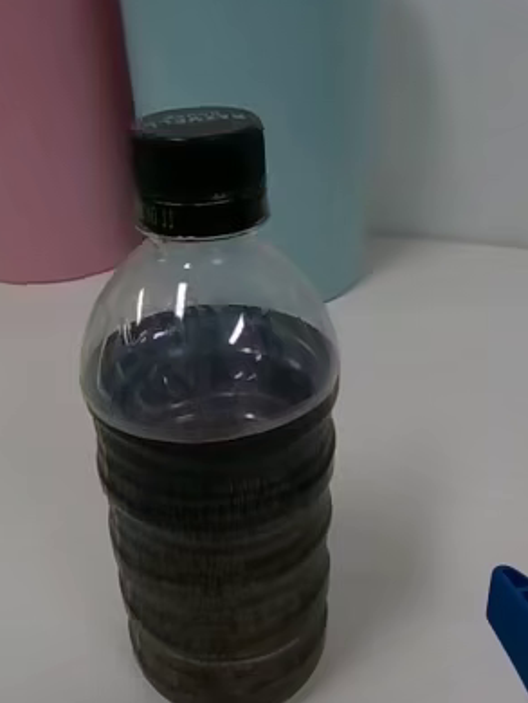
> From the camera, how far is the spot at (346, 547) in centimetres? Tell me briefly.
Roughly 28.8 cm from the viewpoint.
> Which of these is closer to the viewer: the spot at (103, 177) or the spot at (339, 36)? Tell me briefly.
Should be the spot at (339, 36).
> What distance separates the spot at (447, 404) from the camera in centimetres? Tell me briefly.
Approximately 37.4 cm.
